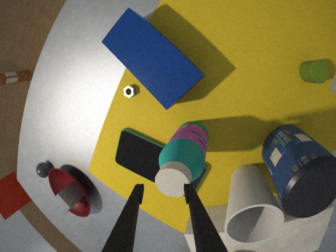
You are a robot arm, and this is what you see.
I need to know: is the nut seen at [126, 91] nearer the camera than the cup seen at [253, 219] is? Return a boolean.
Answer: False
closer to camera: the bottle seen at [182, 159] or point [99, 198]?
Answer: The nearer to the camera, of the bottle seen at [182, 159] and point [99, 198], is the bottle seen at [182, 159].
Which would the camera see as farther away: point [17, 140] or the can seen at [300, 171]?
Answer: In terms of distance to the camera, between point [17, 140] and the can seen at [300, 171] the larger belongs to point [17, 140].
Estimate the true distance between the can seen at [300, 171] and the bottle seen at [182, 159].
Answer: As the crow flies, the can seen at [300, 171] to the bottle seen at [182, 159] is 10.7 centimetres.
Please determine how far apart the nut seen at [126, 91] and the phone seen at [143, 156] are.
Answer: distance from the nut seen at [126, 91] to the phone seen at [143, 156] is roughly 10.4 centimetres
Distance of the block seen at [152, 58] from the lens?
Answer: Measured from the camera, the block seen at [152, 58] is 18.7 centimetres away.
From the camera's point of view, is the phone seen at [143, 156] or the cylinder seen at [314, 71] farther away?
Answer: As for the cylinder seen at [314, 71] and the phone seen at [143, 156], the farther away is the phone.
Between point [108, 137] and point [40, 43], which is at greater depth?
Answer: Of point [108, 137] and point [40, 43], the one sitting further away is point [40, 43].
